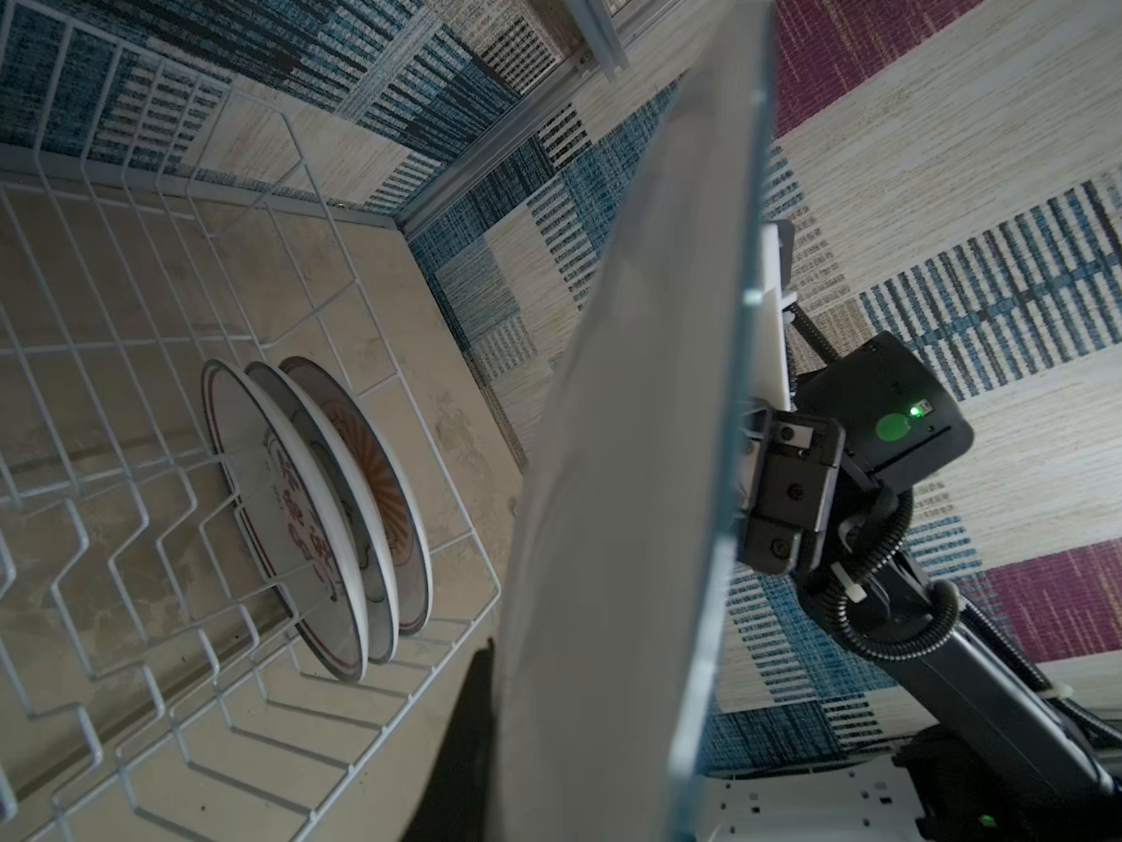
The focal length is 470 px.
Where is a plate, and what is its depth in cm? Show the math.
Pixel: (404, 528)
Edges: (318, 364), (430, 613)
Apparent size = sqrt((430 - 318)^2 + (613 - 364)^2) = 273 px
True size ≈ 15.8 cm
Distance = focal length * true size / apparent size = 470 * 15.8 / 273 = 27.2 cm
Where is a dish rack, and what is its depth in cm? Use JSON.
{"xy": [68, 489], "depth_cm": 28.8}
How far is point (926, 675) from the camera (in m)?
0.300
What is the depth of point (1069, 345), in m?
0.516
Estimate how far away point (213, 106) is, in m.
0.425
